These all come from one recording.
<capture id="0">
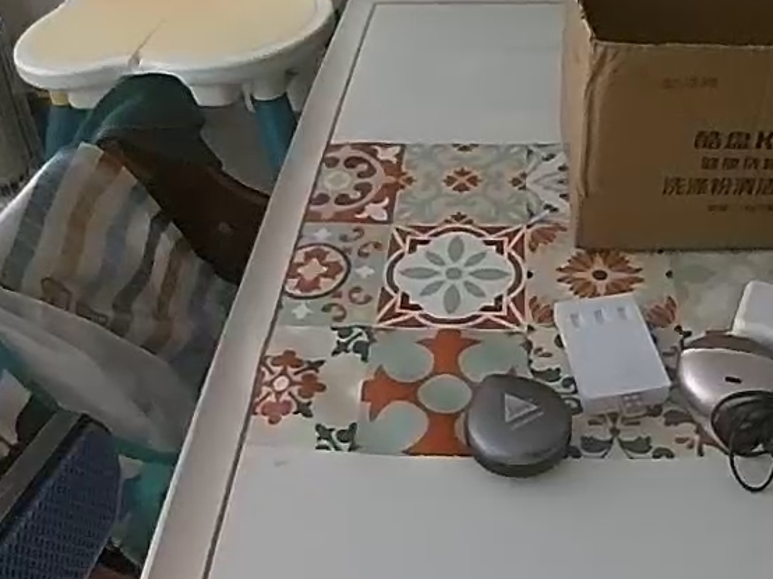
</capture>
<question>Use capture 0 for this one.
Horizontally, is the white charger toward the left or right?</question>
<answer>right</answer>
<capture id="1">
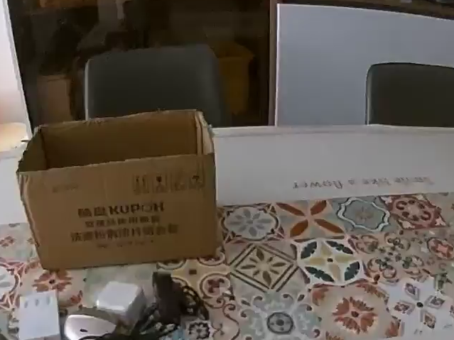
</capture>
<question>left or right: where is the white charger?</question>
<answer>left</answer>
